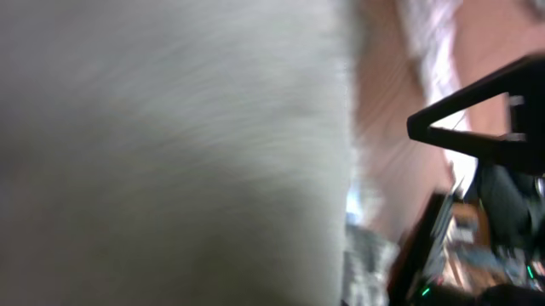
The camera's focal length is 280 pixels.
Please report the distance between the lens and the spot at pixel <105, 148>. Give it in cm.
15.1
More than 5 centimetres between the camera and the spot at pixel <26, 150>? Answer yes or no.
Yes
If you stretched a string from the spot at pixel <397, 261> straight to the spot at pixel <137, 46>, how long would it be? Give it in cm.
41.8
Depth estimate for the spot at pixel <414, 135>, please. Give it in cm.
20.9
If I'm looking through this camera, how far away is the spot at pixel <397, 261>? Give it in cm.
40.2
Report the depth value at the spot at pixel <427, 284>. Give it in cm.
38.3
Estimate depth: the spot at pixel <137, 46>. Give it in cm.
16.5
